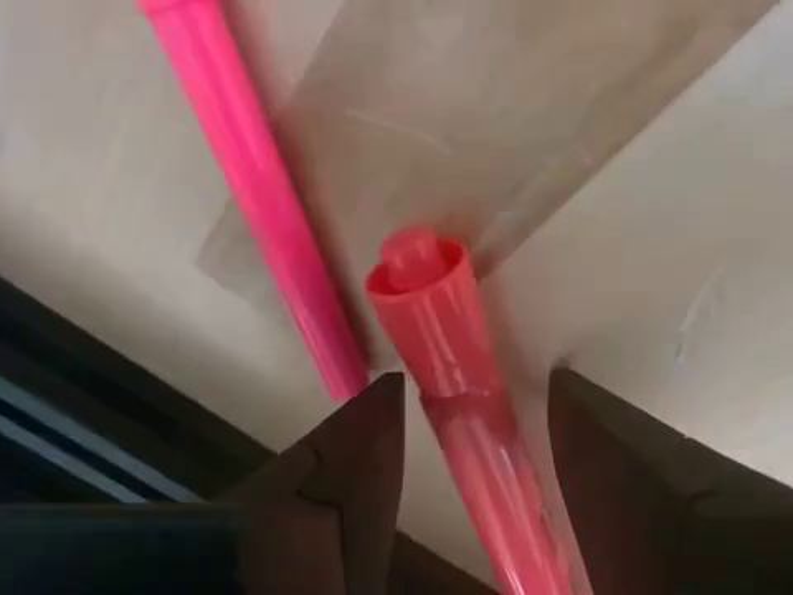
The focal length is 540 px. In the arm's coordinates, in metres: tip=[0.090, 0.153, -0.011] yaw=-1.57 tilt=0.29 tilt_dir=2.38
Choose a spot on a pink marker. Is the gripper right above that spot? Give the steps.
Pink marker: at (445, 331)
Spot straight below the gripper: (482, 391)
Offset right in the picture ≈ -0.006 m
Offset up in the picture ≈ 0.022 m
Picture right, in the arm's axes = (cos(yaw), sin(yaw)) = (cos(-1.57), sin(-1.57)) = (0.001, -1.000)
Picture up, in the arm's axes = (-sin(yaw), cos(yaw)) = (1.000, 0.001)
Move = offset right × picture right + offset up × picture up = -0.006 × (0.001, -1.000) + 0.022 × (1.000, 0.001) = (0.022, 0.006) m
Target = tip + move = (0.090, 0.153) + (0.022, 0.006) = (0.112, 0.159) m
Length of the move = √(0.022² + 0.006²) = 0.023 m
Lined up (within 0.02 m)? 0.023 ≥ 0.02, so no
